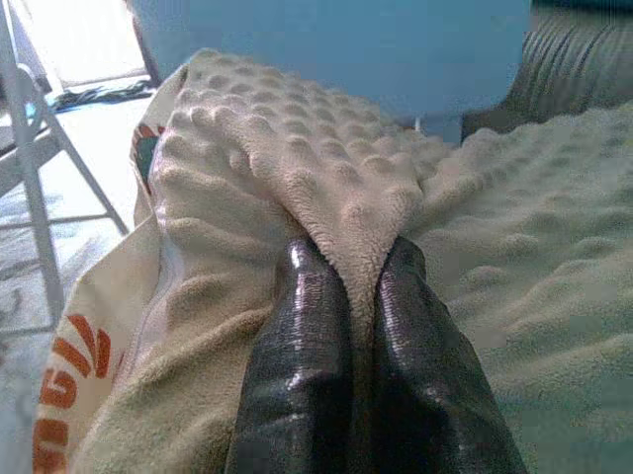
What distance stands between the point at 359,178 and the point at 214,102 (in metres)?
0.079

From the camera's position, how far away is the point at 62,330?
0.114 meters

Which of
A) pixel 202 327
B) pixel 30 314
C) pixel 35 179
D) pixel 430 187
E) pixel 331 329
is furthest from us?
pixel 30 314

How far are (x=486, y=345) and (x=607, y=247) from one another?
0.055 meters

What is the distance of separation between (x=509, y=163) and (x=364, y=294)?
0.373 ft

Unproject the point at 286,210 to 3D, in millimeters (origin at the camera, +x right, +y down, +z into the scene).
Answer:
(-9, -7, 108)

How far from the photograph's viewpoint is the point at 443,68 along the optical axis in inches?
14.60

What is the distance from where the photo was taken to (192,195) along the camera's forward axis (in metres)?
0.118

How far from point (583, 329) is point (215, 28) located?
34.4 cm

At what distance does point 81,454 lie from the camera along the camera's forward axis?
0.216 ft

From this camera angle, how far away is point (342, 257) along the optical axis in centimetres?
7.9

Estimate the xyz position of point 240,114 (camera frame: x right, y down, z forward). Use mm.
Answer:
(-29, -45, 145)

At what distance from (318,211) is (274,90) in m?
0.102

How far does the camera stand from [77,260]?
0.993 metres

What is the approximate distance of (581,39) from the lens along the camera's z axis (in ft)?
2.508

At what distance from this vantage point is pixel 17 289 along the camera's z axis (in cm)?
92.6

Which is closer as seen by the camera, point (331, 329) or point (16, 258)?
point (331, 329)

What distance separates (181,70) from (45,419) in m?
0.156

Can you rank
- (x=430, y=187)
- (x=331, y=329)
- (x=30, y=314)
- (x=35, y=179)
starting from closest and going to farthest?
(x=331, y=329)
(x=430, y=187)
(x=35, y=179)
(x=30, y=314)

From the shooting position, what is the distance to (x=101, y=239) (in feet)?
3.442

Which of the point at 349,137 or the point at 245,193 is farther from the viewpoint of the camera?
the point at 349,137

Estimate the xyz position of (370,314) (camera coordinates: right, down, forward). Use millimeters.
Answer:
(9, 14, 71)

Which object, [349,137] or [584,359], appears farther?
[349,137]
